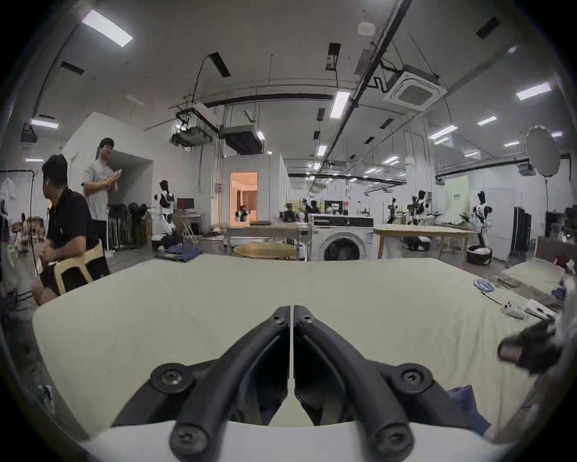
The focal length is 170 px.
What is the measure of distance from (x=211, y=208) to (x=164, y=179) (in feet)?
6.626

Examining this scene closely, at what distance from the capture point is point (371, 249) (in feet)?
4.862

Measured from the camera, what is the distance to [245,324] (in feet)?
1.338

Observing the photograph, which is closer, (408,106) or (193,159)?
(408,106)

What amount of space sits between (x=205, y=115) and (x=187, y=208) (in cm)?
287.8

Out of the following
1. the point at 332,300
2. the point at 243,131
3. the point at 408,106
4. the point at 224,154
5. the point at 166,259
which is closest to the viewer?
the point at 332,300

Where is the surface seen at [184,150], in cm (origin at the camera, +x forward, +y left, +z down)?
(488.6, 367.9, -286.9)

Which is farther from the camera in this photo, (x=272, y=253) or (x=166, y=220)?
(x=166, y=220)

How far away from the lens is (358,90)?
2.833m

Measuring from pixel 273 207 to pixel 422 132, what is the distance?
22.836ft

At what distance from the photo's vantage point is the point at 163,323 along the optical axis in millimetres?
338

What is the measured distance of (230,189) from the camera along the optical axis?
636.5cm

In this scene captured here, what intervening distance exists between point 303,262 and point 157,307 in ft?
2.677

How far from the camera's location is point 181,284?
1.927 ft

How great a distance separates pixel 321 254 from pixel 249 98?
13.109 feet

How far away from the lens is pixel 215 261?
0.949m

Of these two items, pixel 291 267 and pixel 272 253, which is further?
pixel 272 253

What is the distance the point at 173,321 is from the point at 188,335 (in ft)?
0.268

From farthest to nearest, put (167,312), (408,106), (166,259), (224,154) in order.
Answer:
1. (224,154)
2. (408,106)
3. (166,259)
4. (167,312)

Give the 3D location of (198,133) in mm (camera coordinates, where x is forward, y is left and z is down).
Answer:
(4363, 2863, -3107)

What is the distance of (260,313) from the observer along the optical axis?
1.535ft

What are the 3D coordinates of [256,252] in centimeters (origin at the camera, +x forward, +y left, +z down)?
(181.8, 34.4, 22.3)

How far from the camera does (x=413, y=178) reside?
211.26 inches
